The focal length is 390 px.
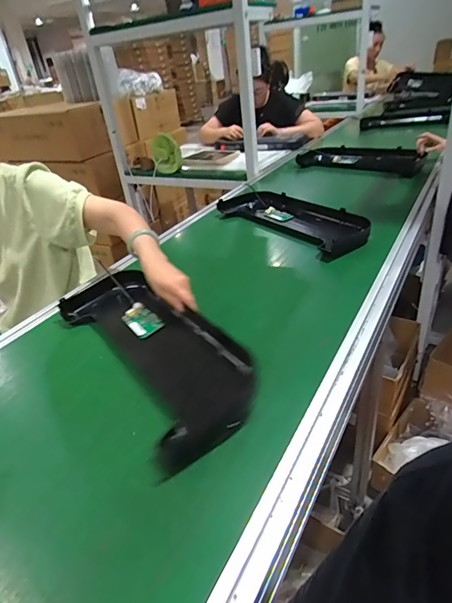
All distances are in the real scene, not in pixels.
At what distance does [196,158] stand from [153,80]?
912 mm

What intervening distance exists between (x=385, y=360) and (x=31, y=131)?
2080 millimetres

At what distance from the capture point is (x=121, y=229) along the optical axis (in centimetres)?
91.1

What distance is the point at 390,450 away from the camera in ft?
4.104

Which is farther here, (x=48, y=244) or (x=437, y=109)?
(x=437, y=109)

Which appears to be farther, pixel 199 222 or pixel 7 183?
pixel 199 222

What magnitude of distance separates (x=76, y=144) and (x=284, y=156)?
1.082 meters

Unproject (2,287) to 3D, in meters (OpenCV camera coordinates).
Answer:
(-0.615, -0.039, 1.085)

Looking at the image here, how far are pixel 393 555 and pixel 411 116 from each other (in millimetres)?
2594

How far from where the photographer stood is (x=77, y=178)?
2.058 m

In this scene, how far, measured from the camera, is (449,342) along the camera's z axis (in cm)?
158.3

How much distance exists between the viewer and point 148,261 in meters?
0.778

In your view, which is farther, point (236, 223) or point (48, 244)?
point (236, 223)

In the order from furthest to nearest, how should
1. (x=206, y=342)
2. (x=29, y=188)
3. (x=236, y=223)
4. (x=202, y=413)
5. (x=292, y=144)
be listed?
(x=292, y=144) → (x=236, y=223) → (x=29, y=188) → (x=206, y=342) → (x=202, y=413)

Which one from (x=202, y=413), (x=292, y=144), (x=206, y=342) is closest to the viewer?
(x=202, y=413)

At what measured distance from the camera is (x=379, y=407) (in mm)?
1233

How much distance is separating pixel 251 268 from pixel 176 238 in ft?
0.971

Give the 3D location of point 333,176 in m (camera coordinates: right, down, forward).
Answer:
(0.435, -0.506, 1.596)

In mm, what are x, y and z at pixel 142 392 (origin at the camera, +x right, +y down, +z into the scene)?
(-132, 144, 623)

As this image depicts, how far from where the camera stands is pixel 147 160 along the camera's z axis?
198.9 centimetres

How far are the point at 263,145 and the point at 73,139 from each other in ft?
3.186

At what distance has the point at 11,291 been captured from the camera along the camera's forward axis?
1.090 meters

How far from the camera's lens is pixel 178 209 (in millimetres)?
2856
